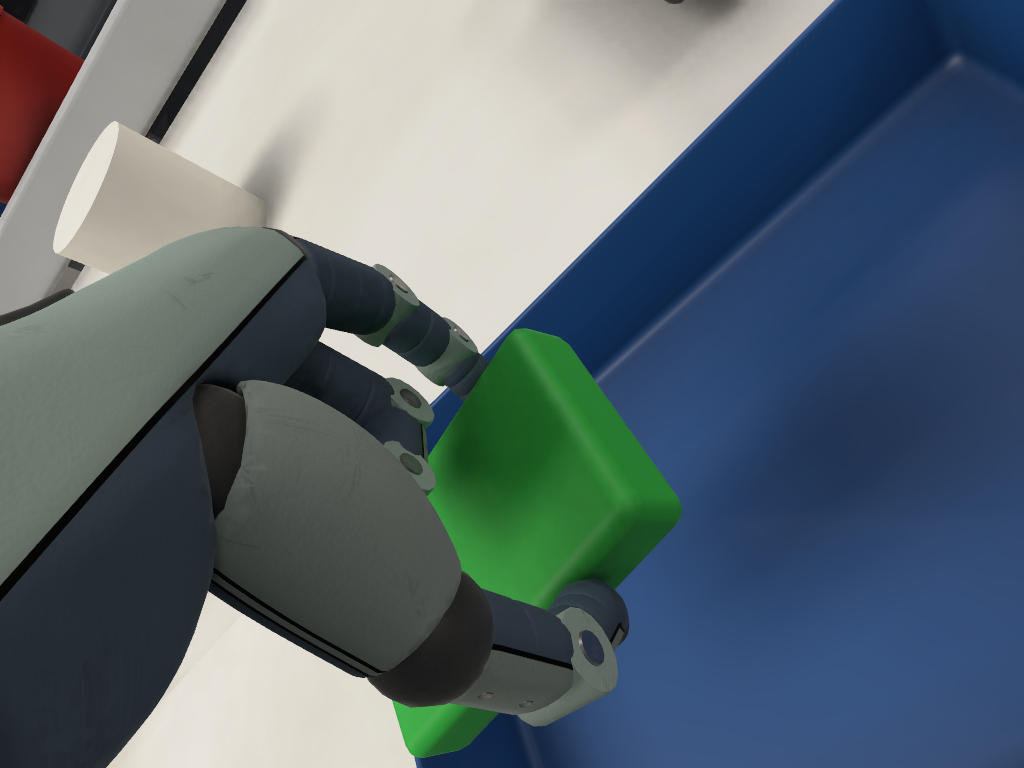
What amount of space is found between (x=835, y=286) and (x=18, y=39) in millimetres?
1149

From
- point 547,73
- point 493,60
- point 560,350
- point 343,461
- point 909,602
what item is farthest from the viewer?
point 493,60

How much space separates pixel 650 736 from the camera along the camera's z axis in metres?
0.242

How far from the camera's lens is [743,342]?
265 millimetres

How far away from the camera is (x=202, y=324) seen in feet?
0.276

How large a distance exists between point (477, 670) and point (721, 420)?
189 mm

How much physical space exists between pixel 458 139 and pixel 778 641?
14.03 inches

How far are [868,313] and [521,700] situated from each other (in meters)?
0.191

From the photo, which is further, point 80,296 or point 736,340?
point 736,340

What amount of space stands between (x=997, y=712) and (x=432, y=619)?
17.3cm

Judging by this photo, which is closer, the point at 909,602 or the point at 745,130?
the point at 909,602

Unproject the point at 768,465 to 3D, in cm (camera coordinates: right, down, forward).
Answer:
(8.8, 2.8, 24.4)

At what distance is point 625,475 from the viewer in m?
0.129

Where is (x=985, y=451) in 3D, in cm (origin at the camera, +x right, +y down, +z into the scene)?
(13.5, 1.9, 20.2)

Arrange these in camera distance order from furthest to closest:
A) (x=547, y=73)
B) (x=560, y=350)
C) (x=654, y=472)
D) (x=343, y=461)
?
(x=547, y=73)
(x=560, y=350)
(x=654, y=472)
(x=343, y=461)

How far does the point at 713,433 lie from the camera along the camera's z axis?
0.262 metres

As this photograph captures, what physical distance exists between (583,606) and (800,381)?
0.156 metres

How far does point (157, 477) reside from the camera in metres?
0.065

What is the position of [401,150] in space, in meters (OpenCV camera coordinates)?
(-0.079, -0.167, 0.507)

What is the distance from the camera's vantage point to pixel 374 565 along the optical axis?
8.1 cm

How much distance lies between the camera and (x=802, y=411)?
0.793 feet

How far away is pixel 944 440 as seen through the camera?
20.9cm
